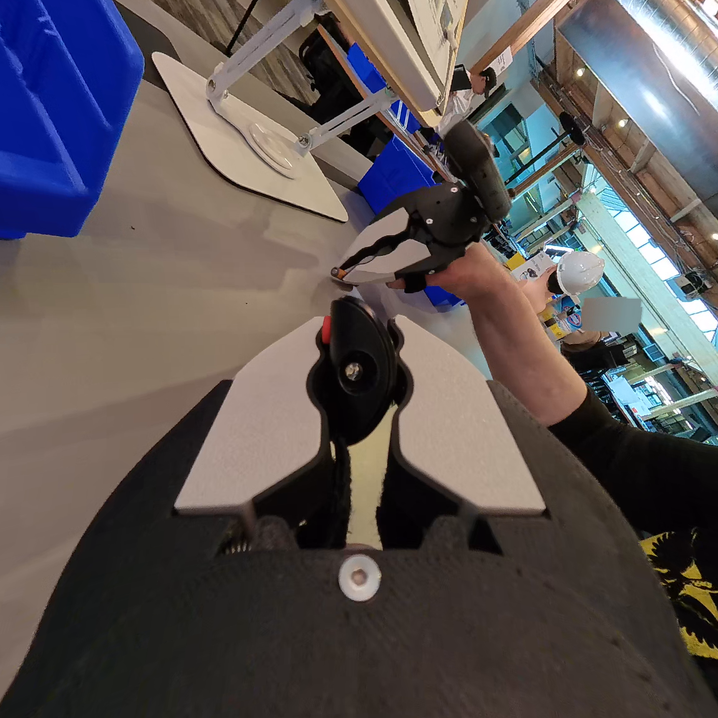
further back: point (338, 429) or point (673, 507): point (673, 507)
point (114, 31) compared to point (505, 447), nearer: point (505, 447)
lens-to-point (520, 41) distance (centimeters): 355
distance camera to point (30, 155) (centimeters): 14
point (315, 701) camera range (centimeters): 4
